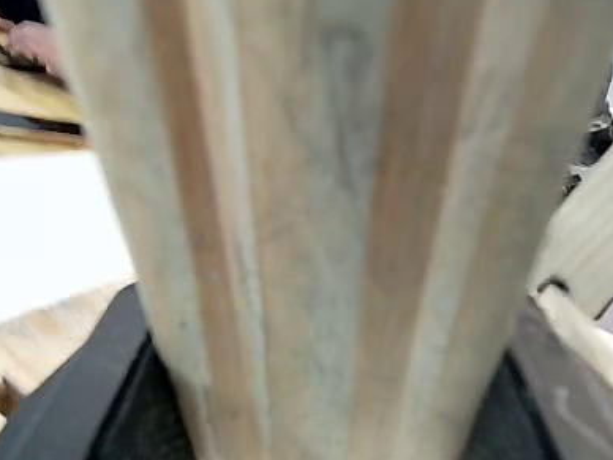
- viewer distance to pixel x=446, y=432 (centimetres): 6.7
- estimated depth of pixel x=594, y=378 (centimetres): 6.1
- measured distance pixel x=338, y=424 to pixel x=594, y=378 (centimetres): 3.3
